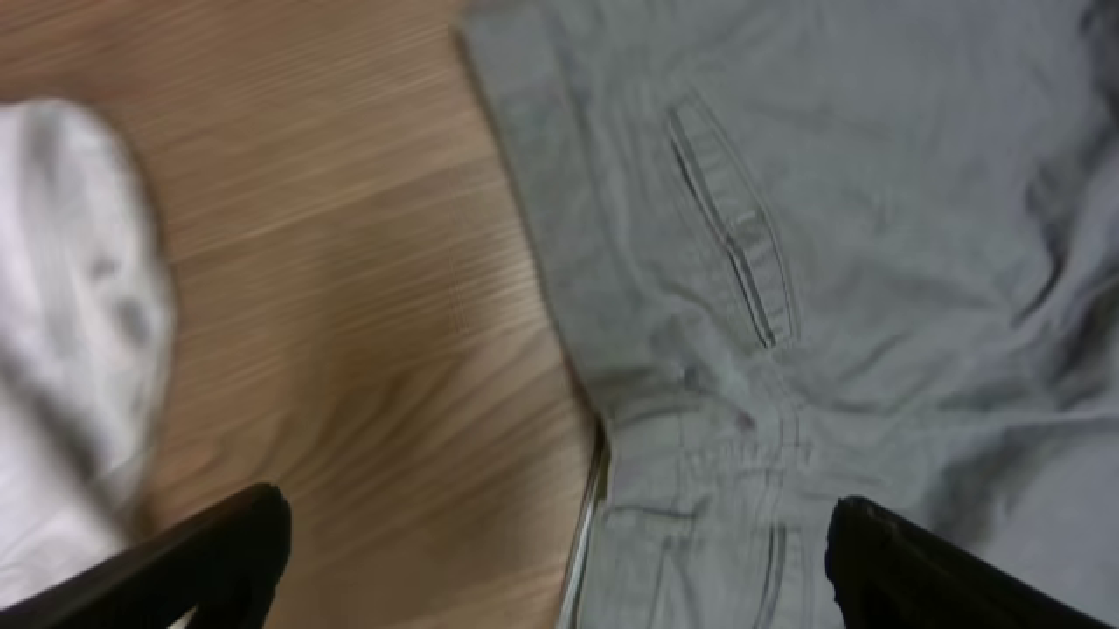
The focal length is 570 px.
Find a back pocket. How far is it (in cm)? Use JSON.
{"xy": [724, 191], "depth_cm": 29.7}
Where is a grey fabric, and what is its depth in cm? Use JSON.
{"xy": [813, 168], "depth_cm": 30.0}
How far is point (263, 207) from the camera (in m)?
0.281
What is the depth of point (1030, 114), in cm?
30.6
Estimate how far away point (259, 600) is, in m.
0.087
